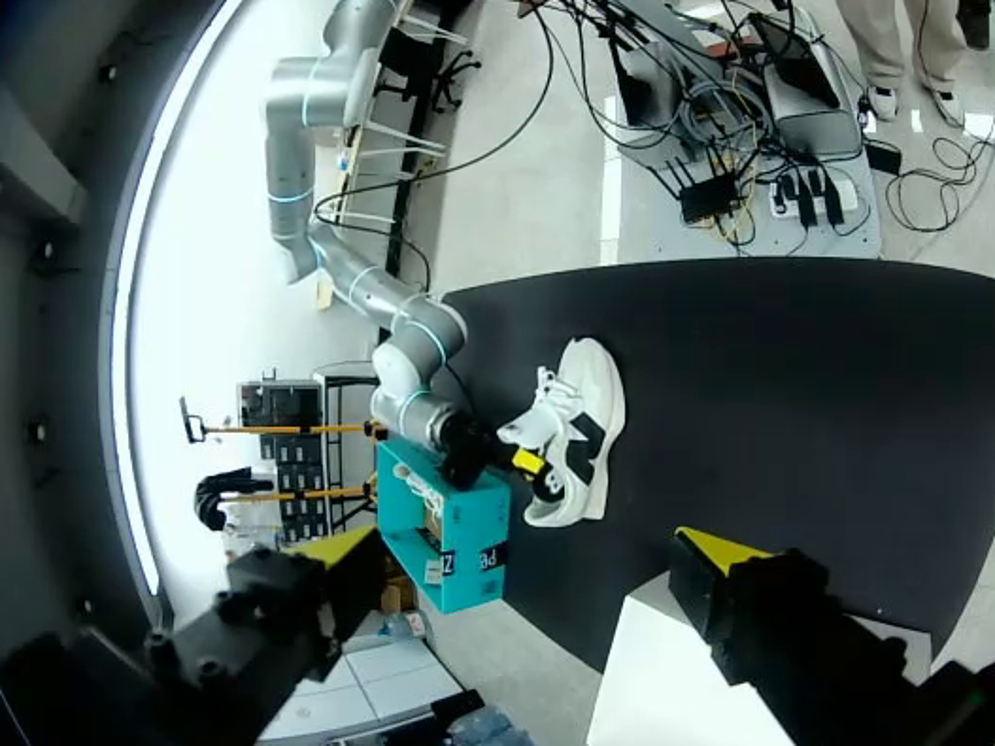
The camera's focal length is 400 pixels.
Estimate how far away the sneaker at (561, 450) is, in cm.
59.8
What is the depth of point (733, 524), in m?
0.43
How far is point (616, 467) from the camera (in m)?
0.59
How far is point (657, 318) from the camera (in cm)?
52.7
